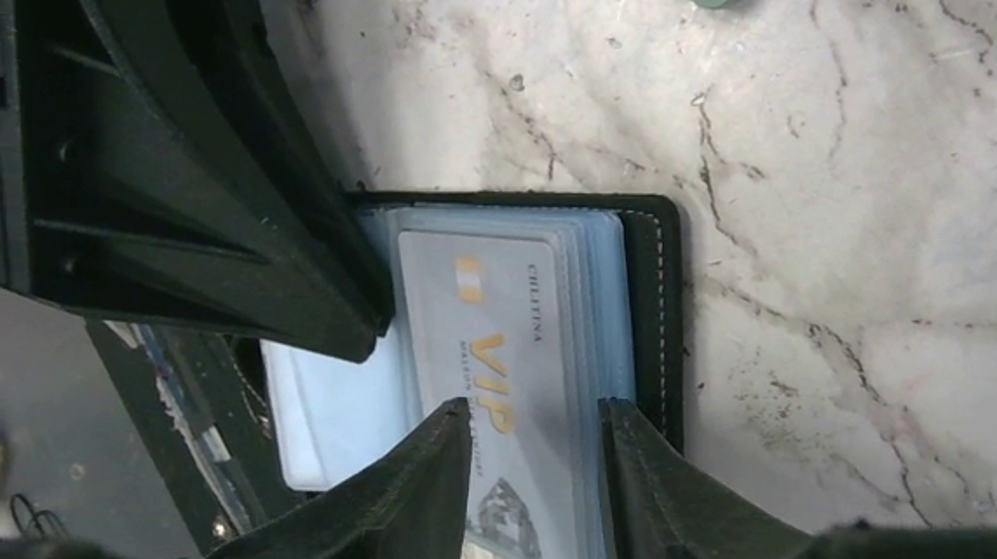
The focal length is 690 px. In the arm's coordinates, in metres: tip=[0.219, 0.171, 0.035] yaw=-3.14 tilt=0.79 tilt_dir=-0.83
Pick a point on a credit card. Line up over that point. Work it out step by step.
Credit card: pixel (481, 295)
Spot straight below the gripper: (561, 399)
Gap right in the image ≈ -0.023 m
Gap up in the image ≈ 0.021 m
Image right, in the arm's axes = (cos(yaw), sin(yaw)) = (cos(-3.14), sin(-3.14)) = (-1.000, -0.002)
Image up, in the arm's axes = (-sin(yaw), cos(yaw)) = (0.002, -1.000)
Move = gap right · image right + gap up · image up = -0.023 · (-1.000, -0.002) + 0.021 · (0.002, -1.000) = (0.023, -0.021) m
Target = tip + move = (0.219, 0.171) + (0.023, -0.021) = (0.242, 0.150) m
Length of the move = √(0.023² + (-0.021)²) = 0.031 m
Lined up to begin with (within 0.02 m)? 0.031 ≥ 0.02, so no
